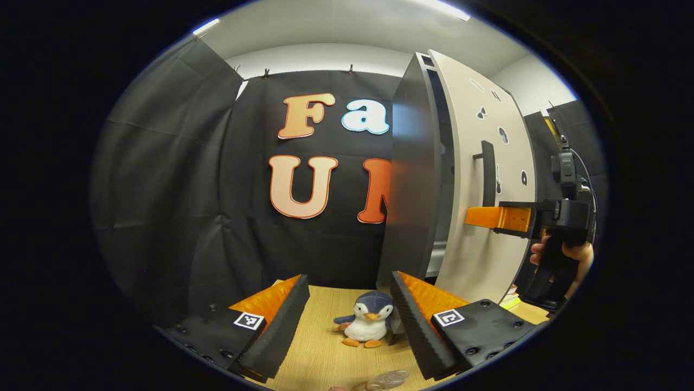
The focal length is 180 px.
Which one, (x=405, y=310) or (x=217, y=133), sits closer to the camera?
(x=405, y=310)

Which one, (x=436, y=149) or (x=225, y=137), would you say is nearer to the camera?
(x=436, y=149)

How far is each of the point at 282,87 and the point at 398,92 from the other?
2.143 feet

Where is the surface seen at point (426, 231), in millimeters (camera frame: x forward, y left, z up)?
(290, -148, -71)

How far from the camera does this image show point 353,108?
2.494 ft

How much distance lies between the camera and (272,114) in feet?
2.409

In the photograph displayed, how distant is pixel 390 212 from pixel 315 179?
13.61 inches

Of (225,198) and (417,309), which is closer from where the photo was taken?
(417,309)

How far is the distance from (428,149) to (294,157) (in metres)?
0.587

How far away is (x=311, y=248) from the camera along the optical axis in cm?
71.3

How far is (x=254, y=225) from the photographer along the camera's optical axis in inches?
28.68

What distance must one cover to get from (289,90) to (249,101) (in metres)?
0.242

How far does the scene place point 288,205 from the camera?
0.720 m

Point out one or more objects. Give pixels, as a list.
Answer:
- table [325,358]
- bottle [386,378]

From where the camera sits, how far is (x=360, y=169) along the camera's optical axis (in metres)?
0.722

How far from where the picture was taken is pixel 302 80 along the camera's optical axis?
75.4 centimetres

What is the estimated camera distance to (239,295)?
0.660 metres

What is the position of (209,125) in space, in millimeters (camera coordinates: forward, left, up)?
(571, 662, 396)
